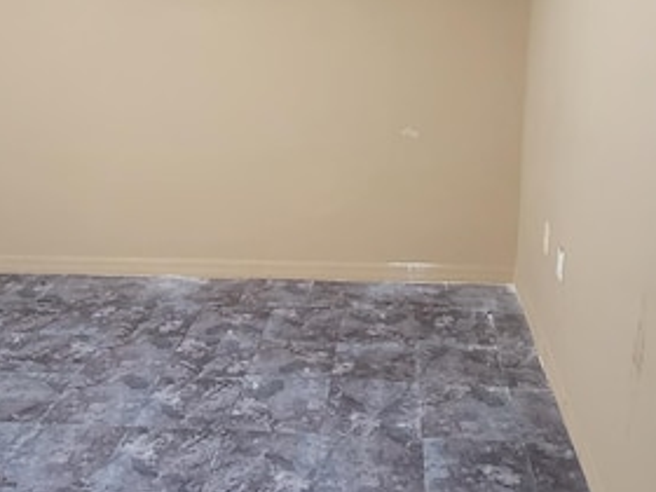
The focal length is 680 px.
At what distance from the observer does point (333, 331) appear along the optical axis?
2858 mm

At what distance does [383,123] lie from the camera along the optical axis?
10.2 feet

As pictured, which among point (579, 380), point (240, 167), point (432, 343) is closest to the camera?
point (579, 380)

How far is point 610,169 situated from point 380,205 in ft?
4.99

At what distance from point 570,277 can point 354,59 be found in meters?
1.40

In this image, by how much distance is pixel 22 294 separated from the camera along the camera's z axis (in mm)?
3275

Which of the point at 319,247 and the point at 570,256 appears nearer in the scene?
the point at 570,256

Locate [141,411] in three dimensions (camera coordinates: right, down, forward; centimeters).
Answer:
(-63, 55, 236)

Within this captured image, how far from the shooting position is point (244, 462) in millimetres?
2093

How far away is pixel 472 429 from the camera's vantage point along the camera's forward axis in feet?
7.25

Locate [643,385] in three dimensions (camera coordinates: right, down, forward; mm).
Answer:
(702, 304, 1547)

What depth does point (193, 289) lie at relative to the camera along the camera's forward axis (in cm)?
329

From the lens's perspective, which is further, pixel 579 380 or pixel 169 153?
pixel 169 153

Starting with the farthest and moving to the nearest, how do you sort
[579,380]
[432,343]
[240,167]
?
[240,167] > [432,343] > [579,380]

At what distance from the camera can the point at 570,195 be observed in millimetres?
2205

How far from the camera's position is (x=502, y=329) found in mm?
2847

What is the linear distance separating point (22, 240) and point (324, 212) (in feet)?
5.07

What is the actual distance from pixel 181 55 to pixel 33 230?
1189 millimetres

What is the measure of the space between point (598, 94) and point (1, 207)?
2.84m

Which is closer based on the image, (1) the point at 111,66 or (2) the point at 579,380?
(2) the point at 579,380

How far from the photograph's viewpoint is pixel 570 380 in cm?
219

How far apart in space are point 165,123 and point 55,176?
631mm

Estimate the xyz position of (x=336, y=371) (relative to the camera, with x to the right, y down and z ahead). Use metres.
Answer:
(0.03, 0.45, 2.57)
